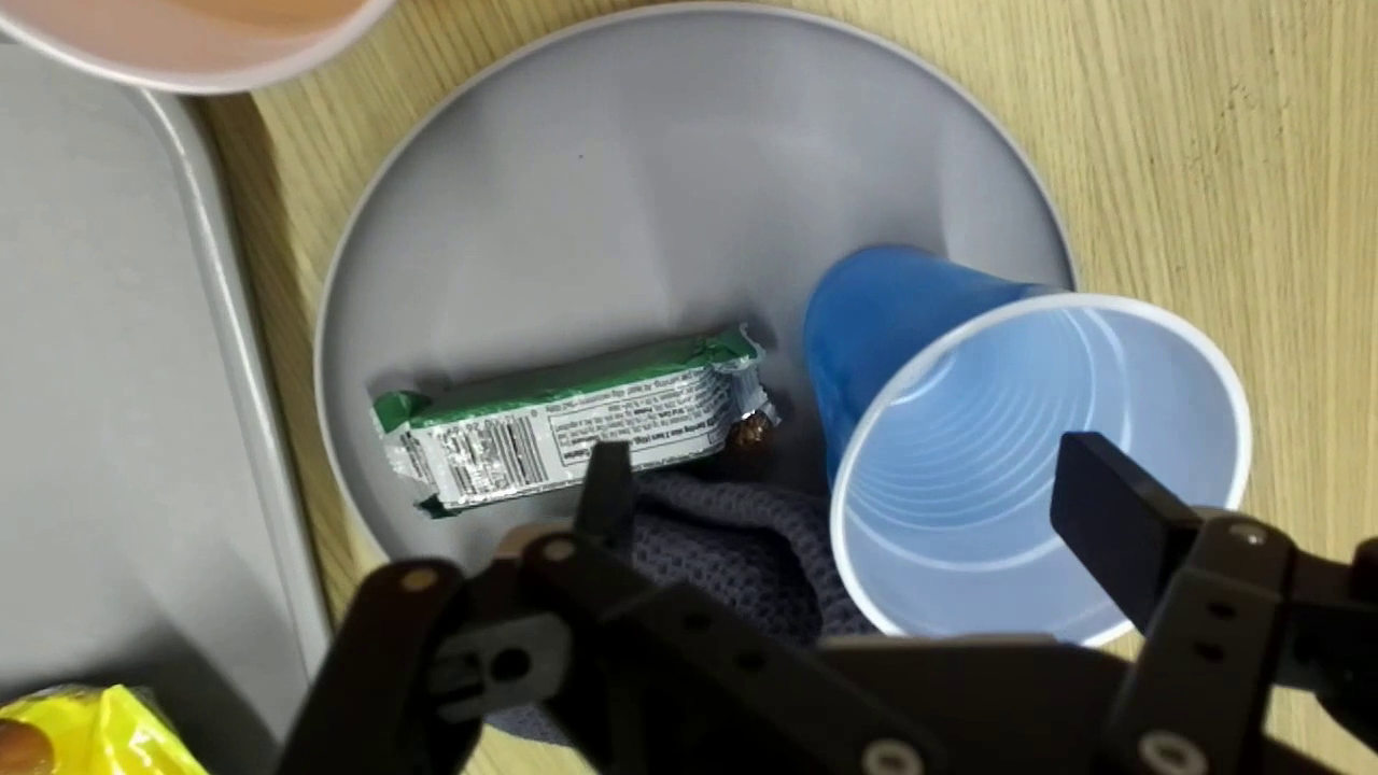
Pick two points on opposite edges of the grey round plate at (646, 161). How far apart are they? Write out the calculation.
Physical span ≈ 23.9 cm
Opposite edges: (315, 340), (1039, 185)
Span in the image = √((1039 − 315)² + (340 − 185)²) = 740 px
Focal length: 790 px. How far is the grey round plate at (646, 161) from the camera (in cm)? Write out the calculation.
Distance = focal length × physical span ÷ span in the image = 790 × 23.9 ÷ 740 = 25.5 cm
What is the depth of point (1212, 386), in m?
0.170
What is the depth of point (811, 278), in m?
0.271
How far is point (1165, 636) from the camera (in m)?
0.084
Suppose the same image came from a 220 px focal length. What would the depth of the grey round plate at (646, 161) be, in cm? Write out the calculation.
Distance = focal length × physical span ÷ span in the image = 220 × 23.9 ÷ 740 = 7.1 cm
